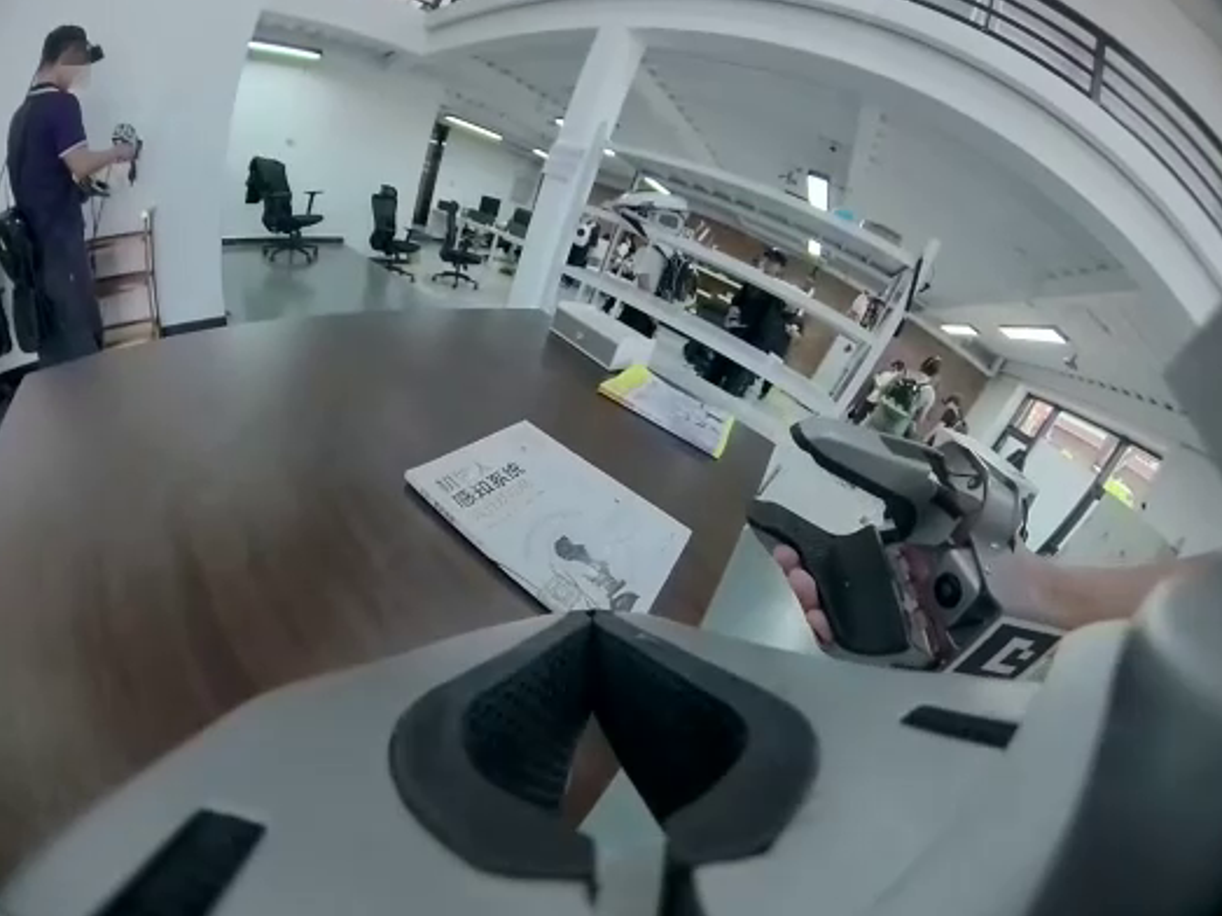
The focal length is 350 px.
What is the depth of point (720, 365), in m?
3.178
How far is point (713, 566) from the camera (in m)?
0.392
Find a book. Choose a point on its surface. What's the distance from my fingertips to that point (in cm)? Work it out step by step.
Where the fingertips would meet: pixel (606, 603), depth ≈ 11.0 cm
Book: pixel (538, 508), depth ≈ 37.0 cm
Forward = object depth − fingertip depth = 37.0 − 11.0 = 26.0 cm
Right of the fingertips ≈ -5.5 cm
Down from the fingertips ≈ 1.8 cm
Total distance = √(forward² + right² + down²) = √(26.0² + (-5.5)² + 1.8²) = 26.6 cm
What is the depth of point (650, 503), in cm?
44.6
